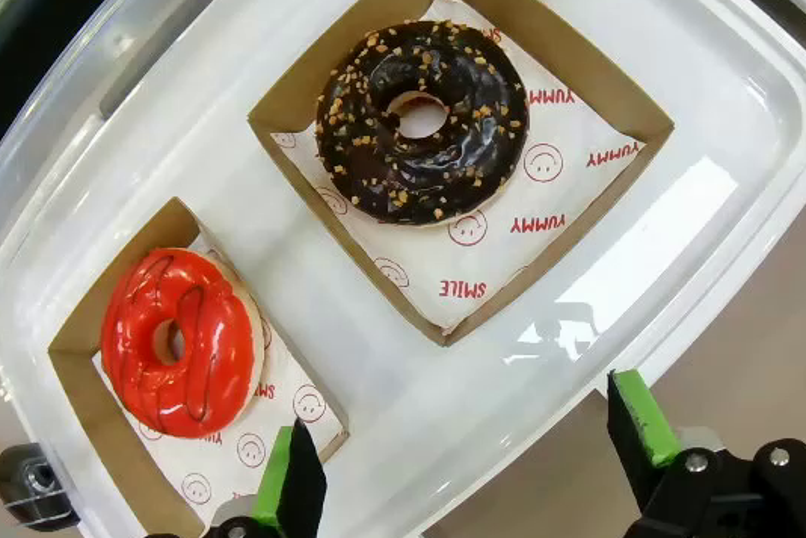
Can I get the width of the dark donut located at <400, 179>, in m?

0.089 m

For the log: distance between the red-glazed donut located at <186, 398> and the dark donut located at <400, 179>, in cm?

13.8 cm

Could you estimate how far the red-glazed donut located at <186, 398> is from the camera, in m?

0.229 m

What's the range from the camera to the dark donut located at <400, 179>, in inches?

8.7 in

